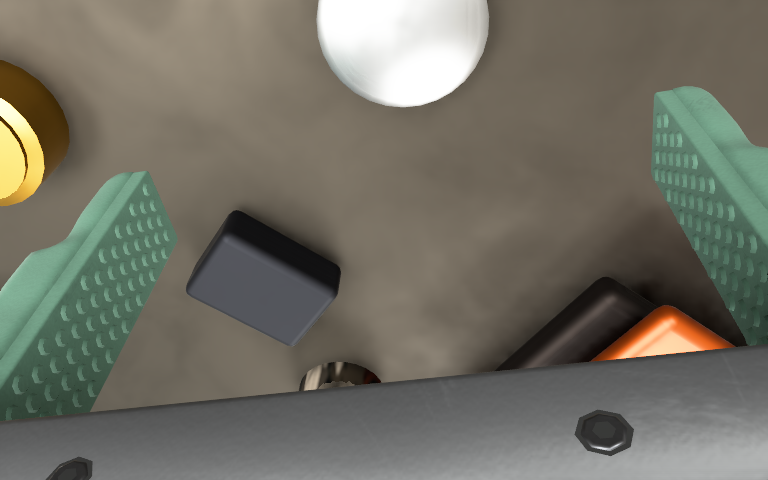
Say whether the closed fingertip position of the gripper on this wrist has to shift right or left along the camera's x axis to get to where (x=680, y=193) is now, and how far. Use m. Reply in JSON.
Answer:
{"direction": "right", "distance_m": 0.054}

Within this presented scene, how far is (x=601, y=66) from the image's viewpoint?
24.2cm

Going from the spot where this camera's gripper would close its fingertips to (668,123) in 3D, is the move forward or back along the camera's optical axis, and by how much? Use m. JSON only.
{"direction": "back", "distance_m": 0.021}

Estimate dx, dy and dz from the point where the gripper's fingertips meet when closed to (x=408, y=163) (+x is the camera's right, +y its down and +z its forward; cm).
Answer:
(0.7, -1.5, 11.6)

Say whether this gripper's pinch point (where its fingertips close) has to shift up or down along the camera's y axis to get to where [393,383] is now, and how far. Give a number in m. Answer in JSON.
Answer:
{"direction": "down", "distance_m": 0.030}

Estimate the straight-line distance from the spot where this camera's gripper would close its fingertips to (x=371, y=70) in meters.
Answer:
0.09

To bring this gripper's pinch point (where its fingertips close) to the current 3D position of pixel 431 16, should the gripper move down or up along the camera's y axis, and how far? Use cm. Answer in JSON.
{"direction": "up", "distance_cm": 5.6}

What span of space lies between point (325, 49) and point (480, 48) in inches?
2.01

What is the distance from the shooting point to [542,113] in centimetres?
25.3

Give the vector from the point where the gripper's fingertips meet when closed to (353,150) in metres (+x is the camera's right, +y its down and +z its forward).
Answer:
(-0.015, -0.020, 0.114)

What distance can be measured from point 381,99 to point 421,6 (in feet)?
0.11

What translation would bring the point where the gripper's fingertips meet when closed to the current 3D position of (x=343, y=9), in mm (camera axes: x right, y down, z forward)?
(-16, -58, 63)

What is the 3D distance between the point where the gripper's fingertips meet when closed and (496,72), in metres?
0.11

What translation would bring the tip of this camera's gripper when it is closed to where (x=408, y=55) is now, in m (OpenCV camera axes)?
(0.005, -0.045, 0.070)

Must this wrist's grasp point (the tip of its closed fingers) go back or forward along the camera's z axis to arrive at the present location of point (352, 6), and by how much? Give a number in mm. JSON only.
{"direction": "forward", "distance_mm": 62}

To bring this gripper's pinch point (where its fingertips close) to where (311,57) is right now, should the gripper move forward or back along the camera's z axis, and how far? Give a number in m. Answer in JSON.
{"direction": "forward", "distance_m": 0.093}

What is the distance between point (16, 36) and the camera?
9.65 inches

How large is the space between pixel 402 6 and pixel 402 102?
3.3 centimetres

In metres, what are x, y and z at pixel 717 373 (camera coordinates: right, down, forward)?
(0.030, 0.012, 0.061)

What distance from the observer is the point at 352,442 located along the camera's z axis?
0.06 m
